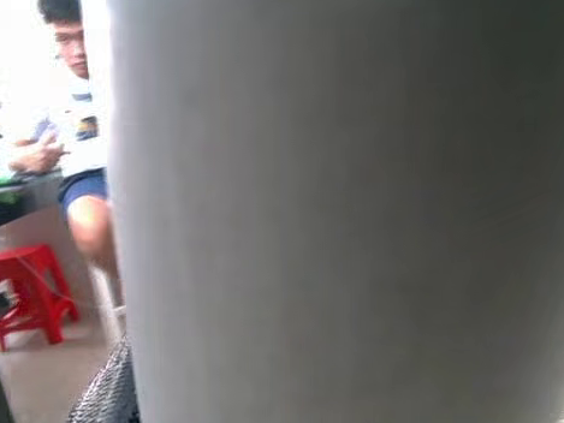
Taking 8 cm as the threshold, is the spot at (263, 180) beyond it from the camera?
no
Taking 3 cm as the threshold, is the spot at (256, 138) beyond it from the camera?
yes
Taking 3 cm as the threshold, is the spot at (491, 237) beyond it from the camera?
yes
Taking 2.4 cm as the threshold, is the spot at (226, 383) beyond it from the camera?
yes
